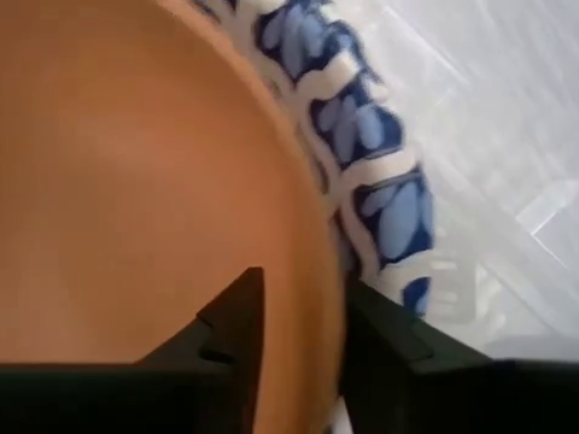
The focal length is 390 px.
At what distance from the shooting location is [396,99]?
157 mm

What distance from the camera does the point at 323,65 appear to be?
0.335 ft

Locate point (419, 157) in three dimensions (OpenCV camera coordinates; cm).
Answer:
(5.1, -2.3, 15.7)

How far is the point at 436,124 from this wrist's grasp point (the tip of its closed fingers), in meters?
0.091

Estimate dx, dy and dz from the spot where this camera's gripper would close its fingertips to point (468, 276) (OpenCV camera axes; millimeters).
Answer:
(68, 4, 46)

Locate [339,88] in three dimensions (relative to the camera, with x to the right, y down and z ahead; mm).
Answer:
(13, -33, 102)

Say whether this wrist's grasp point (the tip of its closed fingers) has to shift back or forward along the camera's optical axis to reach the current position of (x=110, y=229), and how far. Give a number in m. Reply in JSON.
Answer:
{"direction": "forward", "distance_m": 0.033}

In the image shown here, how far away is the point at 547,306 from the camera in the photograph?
0.506 ft

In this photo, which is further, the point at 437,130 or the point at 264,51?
the point at 437,130

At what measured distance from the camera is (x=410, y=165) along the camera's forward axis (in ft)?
0.335

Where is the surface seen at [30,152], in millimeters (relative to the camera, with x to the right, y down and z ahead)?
(-98, -25, 138)

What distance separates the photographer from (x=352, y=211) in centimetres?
10.6

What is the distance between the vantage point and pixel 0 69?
0.123m

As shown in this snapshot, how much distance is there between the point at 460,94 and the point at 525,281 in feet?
0.249

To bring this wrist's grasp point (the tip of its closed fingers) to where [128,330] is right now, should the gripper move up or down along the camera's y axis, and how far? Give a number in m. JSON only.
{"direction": "down", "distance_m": 0.025}

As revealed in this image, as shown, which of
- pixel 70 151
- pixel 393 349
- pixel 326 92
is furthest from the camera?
pixel 70 151

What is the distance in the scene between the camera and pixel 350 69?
10.1 centimetres

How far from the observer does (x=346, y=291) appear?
0.087m

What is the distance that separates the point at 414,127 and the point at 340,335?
0.101 meters

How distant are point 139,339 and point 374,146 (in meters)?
0.110

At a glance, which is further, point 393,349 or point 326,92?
point 326,92

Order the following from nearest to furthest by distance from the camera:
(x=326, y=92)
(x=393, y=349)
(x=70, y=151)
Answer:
(x=393, y=349), (x=326, y=92), (x=70, y=151)

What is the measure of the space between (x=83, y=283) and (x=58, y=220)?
27 mm

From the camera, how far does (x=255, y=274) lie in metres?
0.097

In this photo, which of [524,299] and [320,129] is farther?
[524,299]

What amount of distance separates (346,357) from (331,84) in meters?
0.067

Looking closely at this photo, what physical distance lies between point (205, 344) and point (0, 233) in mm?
127
